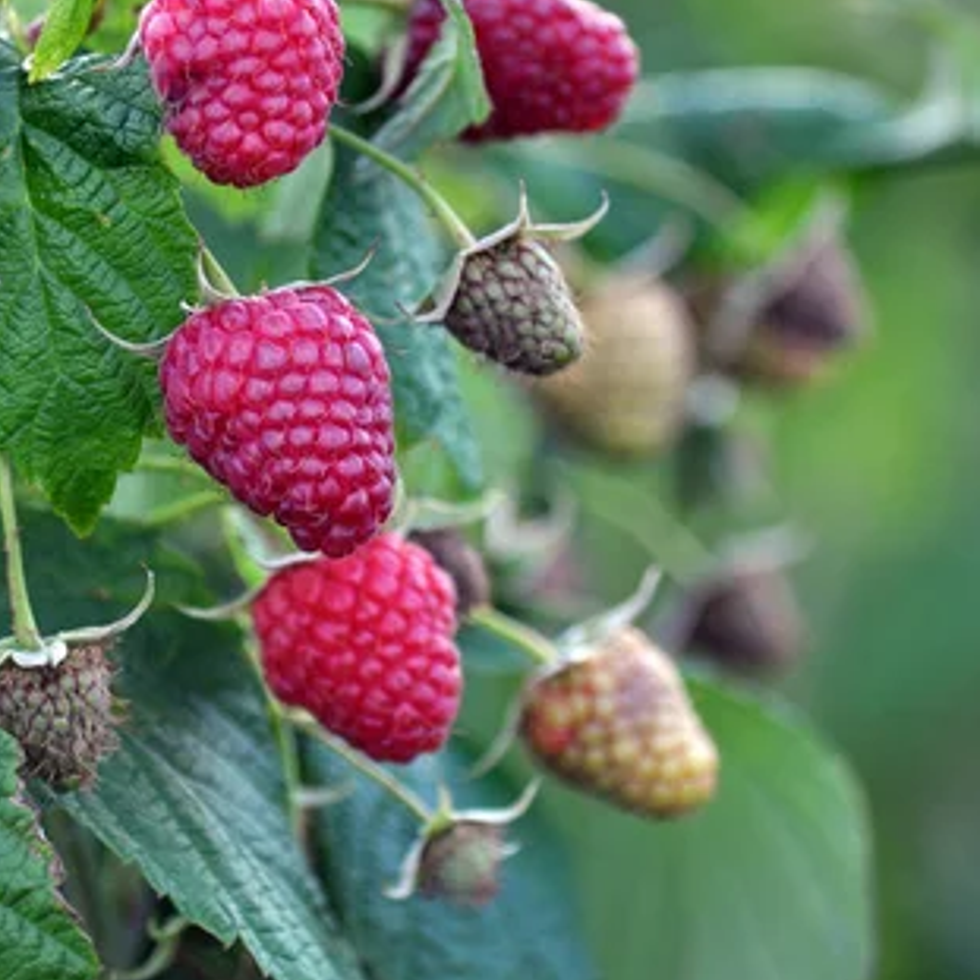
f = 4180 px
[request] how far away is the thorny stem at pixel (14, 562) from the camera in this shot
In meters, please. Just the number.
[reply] 0.369
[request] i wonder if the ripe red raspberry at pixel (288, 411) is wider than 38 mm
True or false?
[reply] false
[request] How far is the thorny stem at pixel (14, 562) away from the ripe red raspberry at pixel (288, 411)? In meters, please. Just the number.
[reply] 0.031
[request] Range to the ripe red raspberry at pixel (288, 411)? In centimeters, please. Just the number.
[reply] 35.5
